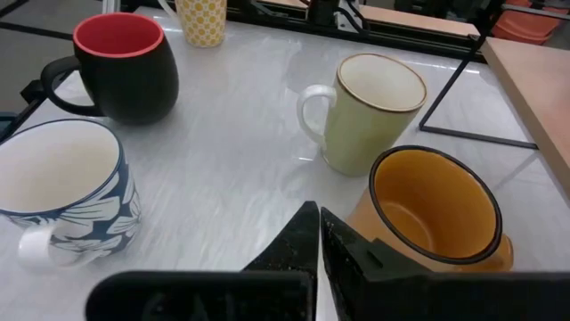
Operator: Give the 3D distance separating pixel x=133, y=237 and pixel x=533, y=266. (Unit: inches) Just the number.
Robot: 16.9
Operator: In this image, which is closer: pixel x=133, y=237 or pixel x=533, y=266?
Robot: pixel x=133, y=237
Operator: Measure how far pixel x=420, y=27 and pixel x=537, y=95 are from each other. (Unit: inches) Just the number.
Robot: 17.0
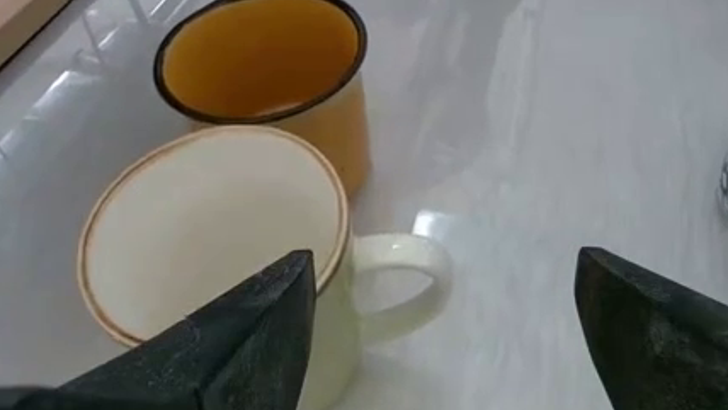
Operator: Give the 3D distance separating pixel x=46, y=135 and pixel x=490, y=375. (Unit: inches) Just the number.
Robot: 14.1
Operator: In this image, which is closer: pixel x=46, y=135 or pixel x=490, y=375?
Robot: pixel x=490, y=375
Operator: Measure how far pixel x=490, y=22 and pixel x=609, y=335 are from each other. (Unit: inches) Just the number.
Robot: 15.8
